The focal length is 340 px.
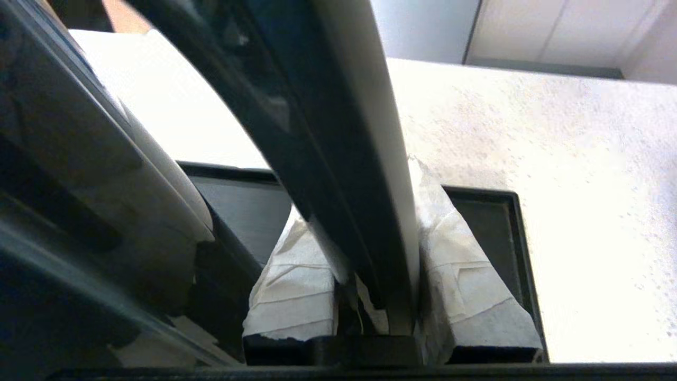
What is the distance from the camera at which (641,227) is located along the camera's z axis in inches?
11.47

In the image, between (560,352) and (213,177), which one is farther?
(213,177)

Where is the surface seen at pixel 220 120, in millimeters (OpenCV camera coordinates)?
(-141, -83, 397)

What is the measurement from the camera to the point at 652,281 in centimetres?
26.3

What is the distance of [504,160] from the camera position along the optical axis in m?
0.343

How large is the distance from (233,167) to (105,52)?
1.166 feet

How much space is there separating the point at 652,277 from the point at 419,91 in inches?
11.24

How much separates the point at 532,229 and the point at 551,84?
0.225m

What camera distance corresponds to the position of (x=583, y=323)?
246 millimetres

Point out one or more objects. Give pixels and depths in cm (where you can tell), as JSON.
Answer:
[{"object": "tray", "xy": [521, 243], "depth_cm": 27.0}, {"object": "handle", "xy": [338, 132]}]

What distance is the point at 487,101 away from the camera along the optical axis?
399 mm

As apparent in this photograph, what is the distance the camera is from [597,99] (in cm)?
39.4

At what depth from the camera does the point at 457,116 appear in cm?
38.6

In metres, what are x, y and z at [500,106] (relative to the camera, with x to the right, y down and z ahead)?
(0.185, -0.100, 0.393)

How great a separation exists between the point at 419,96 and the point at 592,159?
192 mm

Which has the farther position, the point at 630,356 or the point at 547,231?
the point at 547,231

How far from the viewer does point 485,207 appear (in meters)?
0.301

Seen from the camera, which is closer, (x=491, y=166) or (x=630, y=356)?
(x=630, y=356)
